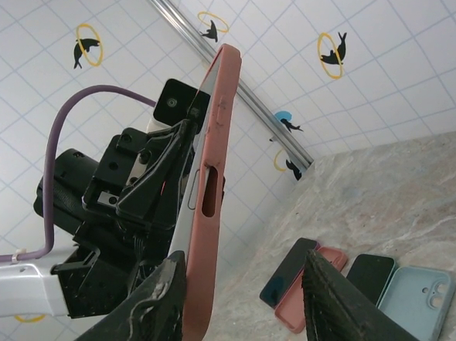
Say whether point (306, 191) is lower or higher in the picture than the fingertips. Higher.
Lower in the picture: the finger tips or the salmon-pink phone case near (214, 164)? The finger tips.
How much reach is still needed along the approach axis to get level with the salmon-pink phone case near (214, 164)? 4.0cm.
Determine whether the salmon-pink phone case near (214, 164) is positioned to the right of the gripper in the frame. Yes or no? No.
